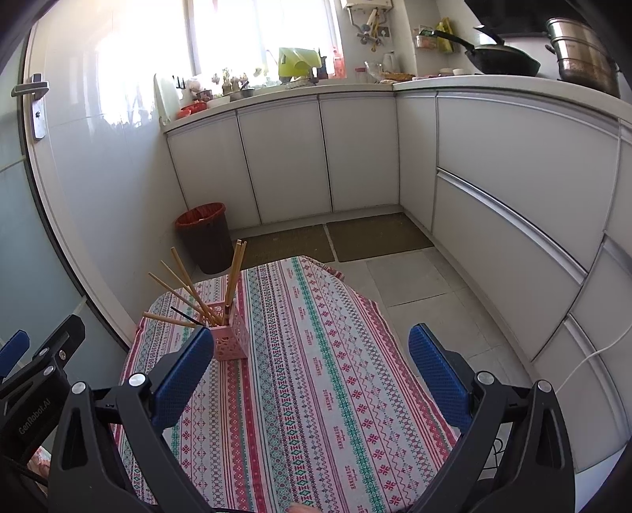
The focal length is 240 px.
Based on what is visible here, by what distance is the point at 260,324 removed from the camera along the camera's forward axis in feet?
1.724

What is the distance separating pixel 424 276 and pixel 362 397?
28.94 inches

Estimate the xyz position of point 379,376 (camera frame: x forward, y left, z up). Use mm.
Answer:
(382, -118, -204)

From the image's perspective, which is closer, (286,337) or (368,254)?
(286,337)

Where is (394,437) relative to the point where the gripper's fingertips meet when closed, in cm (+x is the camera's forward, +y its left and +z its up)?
(15.6, -12.6, -23.5)

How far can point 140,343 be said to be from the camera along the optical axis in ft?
1.631

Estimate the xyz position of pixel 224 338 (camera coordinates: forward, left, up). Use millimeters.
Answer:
(417, 162, -145)

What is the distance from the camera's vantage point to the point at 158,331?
533 millimetres

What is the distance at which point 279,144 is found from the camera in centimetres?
111.3

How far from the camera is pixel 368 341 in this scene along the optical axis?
1.477ft

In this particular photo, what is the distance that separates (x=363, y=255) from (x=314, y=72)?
4.240 feet

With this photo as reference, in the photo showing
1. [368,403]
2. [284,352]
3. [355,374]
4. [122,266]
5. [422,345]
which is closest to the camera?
[422,345]

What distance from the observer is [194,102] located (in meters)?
1.293

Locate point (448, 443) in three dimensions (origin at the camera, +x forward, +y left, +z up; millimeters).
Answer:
(253, -213, -285)

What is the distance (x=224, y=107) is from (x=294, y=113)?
1.150 ft

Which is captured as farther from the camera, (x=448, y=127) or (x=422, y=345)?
(x=448, y=127)

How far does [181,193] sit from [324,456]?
134.1 cm

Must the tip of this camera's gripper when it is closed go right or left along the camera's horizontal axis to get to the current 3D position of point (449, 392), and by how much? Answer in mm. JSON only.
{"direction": "right", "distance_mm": 49}

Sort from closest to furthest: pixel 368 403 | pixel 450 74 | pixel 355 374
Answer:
1. pixel 368 403
2. pixel 355 374
3. pixel 450 74

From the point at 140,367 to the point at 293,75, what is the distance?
1.619 m

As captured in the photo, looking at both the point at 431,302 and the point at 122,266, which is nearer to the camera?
the point at 122,266

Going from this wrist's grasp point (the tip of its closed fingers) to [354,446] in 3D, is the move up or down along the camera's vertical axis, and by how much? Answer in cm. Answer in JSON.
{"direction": "down", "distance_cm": 24.6}

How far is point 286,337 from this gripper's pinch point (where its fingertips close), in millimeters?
382

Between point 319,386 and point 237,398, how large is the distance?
152 millimetres

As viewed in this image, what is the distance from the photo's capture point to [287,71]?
113.7 cm

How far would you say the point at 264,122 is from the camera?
1.040 metres

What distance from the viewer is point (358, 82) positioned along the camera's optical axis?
1.348 m
